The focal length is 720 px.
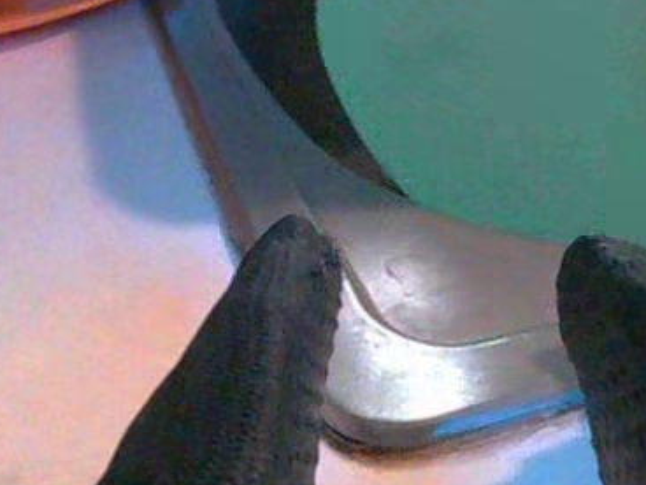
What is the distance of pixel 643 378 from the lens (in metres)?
0.071

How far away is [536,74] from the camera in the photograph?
0.688ft

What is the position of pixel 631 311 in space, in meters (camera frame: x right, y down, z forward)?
(0.034, 0.008, 0.076)

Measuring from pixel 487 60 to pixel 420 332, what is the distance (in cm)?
10.2

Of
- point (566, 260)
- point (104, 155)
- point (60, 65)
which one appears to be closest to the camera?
point (566, 260)

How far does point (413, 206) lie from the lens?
0.207 m

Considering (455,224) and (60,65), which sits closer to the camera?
(455,224)

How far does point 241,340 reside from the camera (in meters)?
0.073

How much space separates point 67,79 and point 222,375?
22.8 centimetres

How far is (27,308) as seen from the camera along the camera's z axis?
0.529 ft

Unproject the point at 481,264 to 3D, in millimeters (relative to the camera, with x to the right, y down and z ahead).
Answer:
(42, 6, 186)

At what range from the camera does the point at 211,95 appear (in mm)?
262

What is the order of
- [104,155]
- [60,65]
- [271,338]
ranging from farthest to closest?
1. [60,65]
2. [104,155]
3. [271,338]

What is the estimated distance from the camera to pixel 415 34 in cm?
24.3

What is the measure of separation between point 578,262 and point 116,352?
99 millimetres

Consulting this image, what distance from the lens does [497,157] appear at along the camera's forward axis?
21.1 cm

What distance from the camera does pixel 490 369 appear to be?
0.153 m

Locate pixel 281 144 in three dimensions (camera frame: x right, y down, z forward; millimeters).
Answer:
(-14, -32, 234)

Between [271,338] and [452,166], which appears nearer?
[271,338]

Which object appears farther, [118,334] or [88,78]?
[88,78]

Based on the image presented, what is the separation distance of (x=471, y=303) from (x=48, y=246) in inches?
4.14

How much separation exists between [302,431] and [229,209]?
13.0 centimetres
